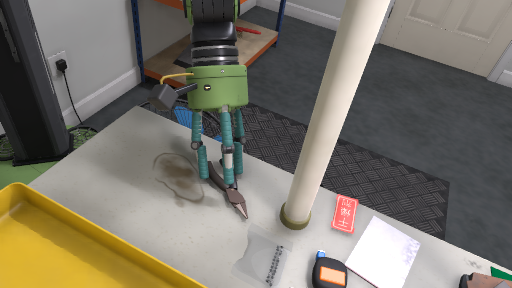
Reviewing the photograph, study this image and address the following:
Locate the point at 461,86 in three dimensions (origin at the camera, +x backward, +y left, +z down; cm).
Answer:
(-239.3, -138.0, -38.6)

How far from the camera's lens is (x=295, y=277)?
1.408 ft

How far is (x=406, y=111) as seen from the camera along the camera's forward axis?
208.5 cm

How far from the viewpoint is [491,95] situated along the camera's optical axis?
2.355 meters

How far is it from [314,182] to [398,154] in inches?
59.64

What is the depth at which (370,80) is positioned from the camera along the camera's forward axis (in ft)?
7.531

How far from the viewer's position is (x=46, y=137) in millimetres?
1106

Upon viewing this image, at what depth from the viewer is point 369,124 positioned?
1944 millimetres

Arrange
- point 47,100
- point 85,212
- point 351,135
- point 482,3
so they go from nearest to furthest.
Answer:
point 85,212 < point 47,100 < point 351,135 < point 482,3

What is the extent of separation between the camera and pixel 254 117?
6.073 ft

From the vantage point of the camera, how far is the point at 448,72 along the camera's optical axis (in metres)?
2.518

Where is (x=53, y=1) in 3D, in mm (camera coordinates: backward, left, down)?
(-1314, 747, -526)

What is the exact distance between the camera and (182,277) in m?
0.373

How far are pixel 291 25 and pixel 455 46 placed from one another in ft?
3.858

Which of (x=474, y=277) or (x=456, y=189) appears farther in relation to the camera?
(x=456, y=189)

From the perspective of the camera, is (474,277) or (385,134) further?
(385,134)

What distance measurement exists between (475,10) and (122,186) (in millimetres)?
2611

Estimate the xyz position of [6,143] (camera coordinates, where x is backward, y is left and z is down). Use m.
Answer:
(-1.199, 0.840, -0.002)

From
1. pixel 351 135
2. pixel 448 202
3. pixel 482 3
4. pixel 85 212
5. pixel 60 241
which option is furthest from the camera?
pixel 482 3

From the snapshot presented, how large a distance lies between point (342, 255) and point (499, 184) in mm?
1653

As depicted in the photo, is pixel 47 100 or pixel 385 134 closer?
pixel 47 100

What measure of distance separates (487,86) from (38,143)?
2.654m

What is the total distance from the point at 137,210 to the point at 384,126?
5.643 ft
